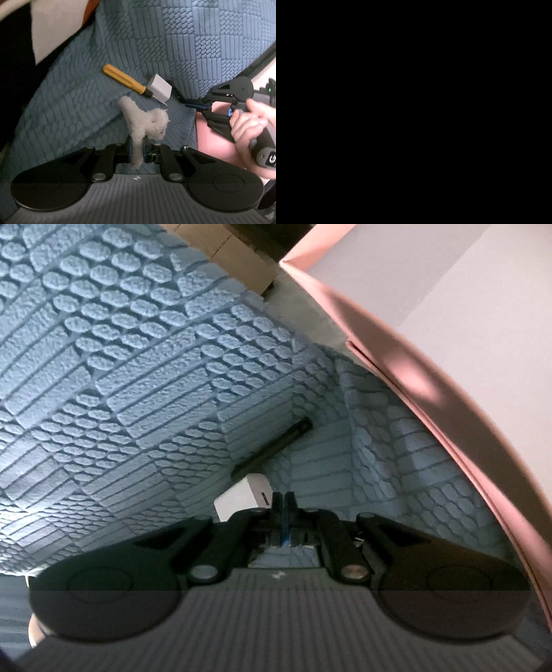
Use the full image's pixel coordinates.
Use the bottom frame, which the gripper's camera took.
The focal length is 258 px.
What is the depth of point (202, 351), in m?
0.150
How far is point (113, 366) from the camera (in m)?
0.120
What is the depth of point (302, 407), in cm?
25.5
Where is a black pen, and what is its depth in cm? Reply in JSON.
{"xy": [276, 445], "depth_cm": 26.5}
